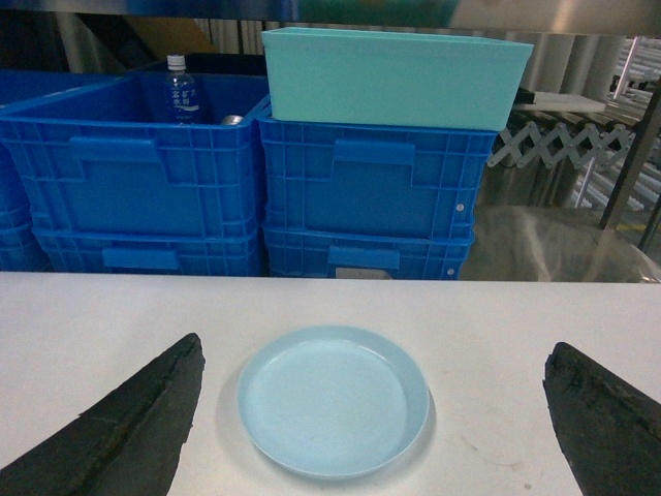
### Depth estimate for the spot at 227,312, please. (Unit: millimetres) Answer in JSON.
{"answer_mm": 521}

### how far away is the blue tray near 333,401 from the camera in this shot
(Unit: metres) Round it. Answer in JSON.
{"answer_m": 0.41}

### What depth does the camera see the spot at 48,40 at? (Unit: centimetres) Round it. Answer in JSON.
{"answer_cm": 109}

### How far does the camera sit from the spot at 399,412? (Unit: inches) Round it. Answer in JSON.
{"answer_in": 16}

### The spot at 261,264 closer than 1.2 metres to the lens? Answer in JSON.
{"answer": true}

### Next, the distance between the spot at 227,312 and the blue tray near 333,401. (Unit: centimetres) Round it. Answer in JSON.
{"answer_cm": 19}

